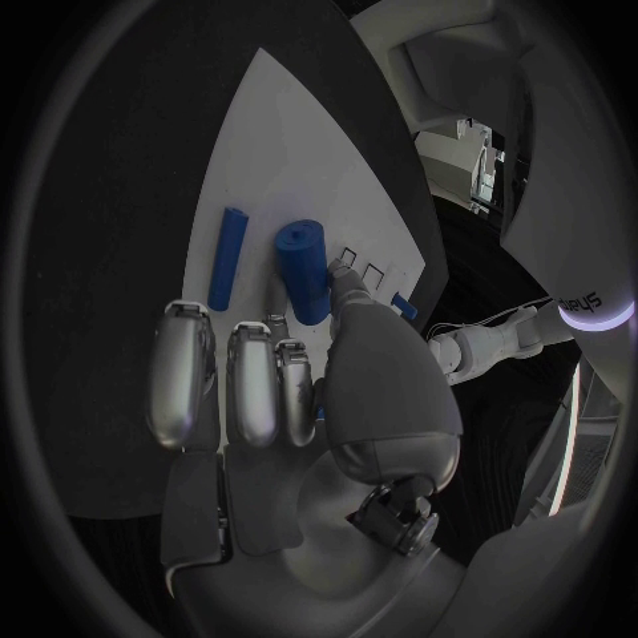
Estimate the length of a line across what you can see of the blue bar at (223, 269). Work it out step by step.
Actual size ~ 5.0 cm
Endpoints: (215, 310), (237, 209)
Apparent size = sqrt((237 - 215)**2 + (310 - 209)**2) = 103 px
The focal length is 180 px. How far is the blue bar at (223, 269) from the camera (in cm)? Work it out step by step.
Depth = focal length * actual size / apparent size = 180 * 5.0 / 103 = 8.7 cm
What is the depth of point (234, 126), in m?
0.07
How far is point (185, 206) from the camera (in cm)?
7.7
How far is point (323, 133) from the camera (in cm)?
10.0
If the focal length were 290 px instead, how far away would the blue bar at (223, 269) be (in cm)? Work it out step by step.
Depth = focal length * actual size / apparent size = 290 * 5.0 / 103 = 14.1 cm
